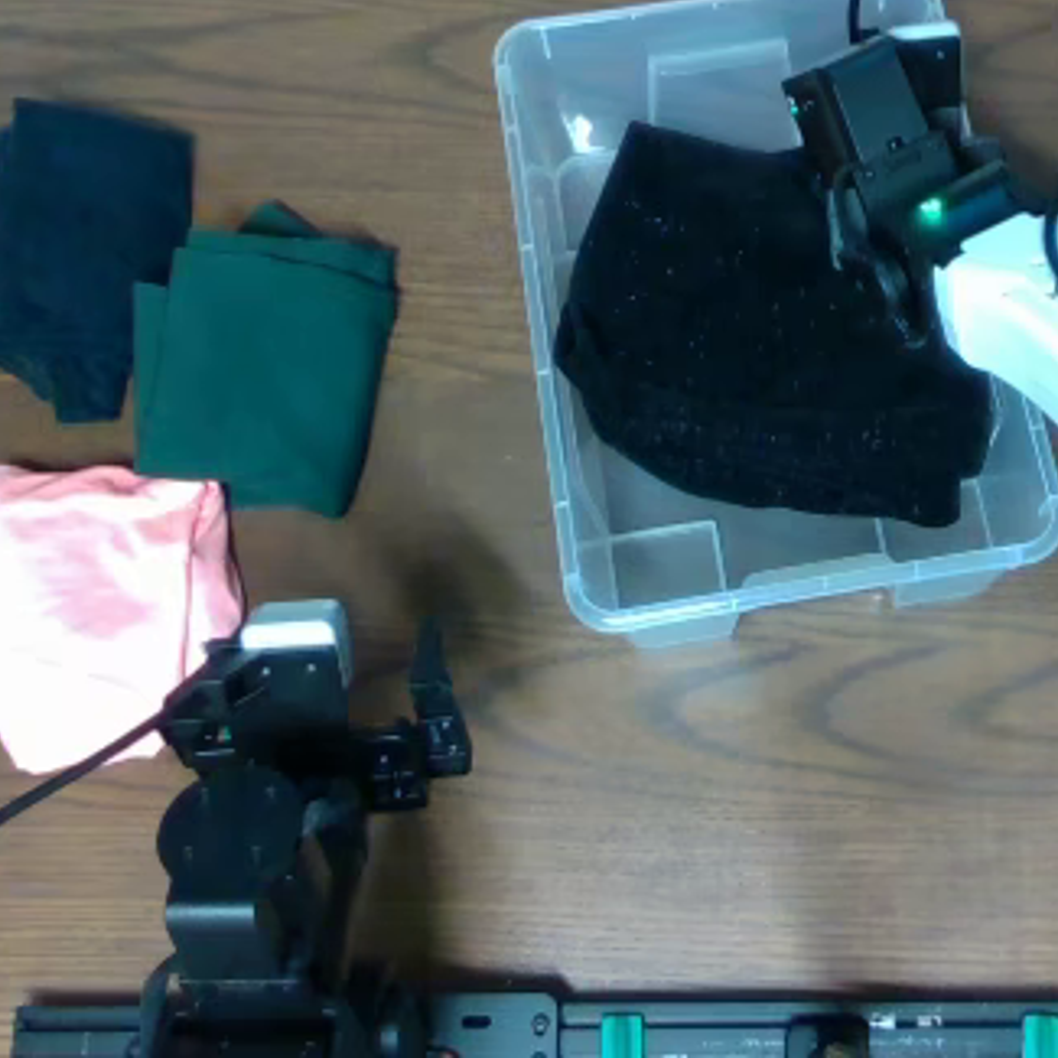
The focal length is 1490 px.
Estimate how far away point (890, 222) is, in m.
0.683
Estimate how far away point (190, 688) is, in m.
0.716
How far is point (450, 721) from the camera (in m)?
0.730
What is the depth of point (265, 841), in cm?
58.8
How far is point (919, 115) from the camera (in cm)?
72.0
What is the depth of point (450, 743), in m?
0.740
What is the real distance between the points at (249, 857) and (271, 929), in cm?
3.2
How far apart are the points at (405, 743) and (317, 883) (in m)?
0.096
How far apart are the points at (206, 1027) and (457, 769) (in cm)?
17.2
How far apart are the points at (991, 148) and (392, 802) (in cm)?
47.7
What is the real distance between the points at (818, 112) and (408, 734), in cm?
36.1
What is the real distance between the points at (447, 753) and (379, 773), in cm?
3.9
